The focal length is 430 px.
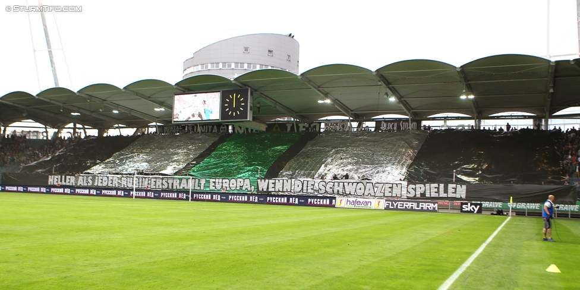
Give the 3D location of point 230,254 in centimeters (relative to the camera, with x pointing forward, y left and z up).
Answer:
(882, 123, -227)

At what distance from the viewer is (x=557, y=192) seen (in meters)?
26.9

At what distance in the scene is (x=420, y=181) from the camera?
116 ft

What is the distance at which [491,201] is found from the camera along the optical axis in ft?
95.1

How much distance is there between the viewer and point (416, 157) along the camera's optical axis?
39594 mm

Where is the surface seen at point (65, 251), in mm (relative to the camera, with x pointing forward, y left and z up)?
(8430, 4444, -2096)

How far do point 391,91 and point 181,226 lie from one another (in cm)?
2767

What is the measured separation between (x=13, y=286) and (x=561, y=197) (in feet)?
97.4

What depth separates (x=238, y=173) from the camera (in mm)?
41938

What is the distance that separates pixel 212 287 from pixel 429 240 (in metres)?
8.37

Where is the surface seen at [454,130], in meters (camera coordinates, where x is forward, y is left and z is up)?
(43.44, -16.79, 1.48)

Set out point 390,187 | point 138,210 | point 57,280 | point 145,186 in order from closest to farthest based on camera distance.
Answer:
point 57,280 → point 138,210 → point 390,187 → point 145,186

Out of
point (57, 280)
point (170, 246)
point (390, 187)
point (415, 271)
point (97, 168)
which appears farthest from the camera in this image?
point (97, 168)

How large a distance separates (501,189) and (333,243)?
72.0ft

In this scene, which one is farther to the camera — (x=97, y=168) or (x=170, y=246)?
(x=97, y=168)

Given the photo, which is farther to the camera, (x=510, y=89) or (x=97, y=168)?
(x=97, y=168)

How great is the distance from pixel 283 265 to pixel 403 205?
2274 centimetres

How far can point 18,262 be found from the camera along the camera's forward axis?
7195 mm

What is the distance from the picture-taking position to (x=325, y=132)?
48.9 m

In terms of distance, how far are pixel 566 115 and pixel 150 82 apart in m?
40.1

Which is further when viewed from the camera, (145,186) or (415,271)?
(145,186)

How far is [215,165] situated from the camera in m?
44.7

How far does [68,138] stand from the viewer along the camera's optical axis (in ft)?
199
